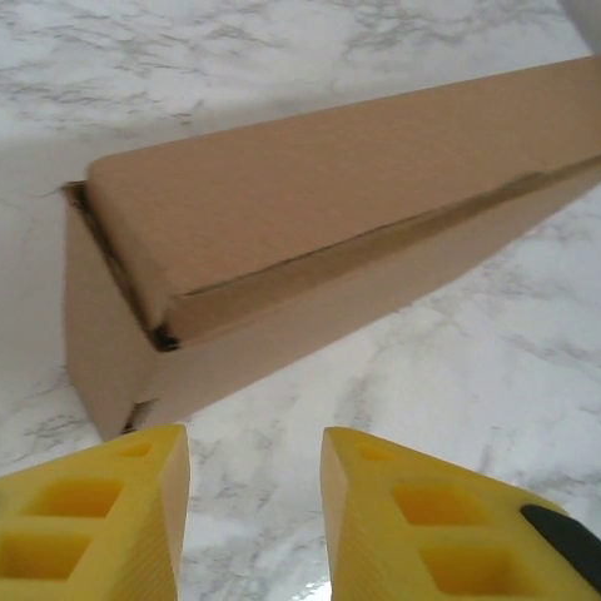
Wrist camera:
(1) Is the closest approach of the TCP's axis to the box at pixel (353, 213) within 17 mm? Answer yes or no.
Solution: No.
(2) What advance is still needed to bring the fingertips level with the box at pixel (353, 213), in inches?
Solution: About 2.5 in.
